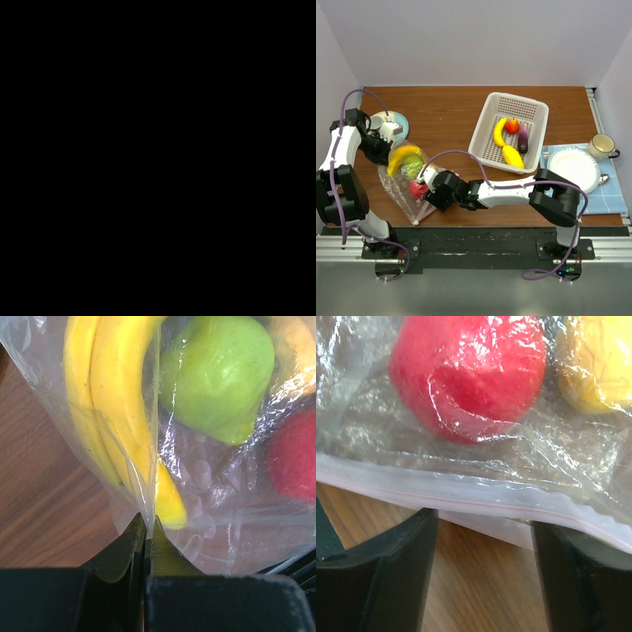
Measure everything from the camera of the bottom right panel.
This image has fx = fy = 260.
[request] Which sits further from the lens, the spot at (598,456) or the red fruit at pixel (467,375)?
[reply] the spot at (598,456)
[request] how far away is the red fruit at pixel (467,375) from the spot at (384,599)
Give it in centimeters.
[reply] 8.9 centimeters
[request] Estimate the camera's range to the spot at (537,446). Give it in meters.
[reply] 0.158 meters
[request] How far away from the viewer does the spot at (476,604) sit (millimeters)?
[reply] 183 millimeters
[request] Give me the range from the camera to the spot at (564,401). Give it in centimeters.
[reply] 15.0 centimeters
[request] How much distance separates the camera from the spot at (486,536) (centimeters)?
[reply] 18.2 centimeters
